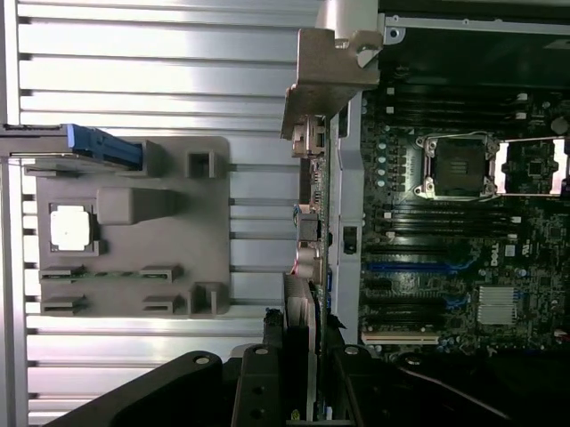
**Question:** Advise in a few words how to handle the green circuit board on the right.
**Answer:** Gently, avoiding static and touching components

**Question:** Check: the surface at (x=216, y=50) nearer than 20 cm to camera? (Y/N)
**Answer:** N

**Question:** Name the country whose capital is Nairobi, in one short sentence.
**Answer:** Nairobi is the capital of Kenya.

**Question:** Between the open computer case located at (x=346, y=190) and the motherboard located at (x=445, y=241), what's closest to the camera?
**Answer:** the open computer case

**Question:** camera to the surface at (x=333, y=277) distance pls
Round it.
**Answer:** ~26 cm

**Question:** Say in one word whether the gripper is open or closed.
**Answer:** Closed

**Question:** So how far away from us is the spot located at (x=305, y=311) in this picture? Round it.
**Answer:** ~13 cm

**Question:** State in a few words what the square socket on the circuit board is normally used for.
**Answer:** Holding a computer's processor

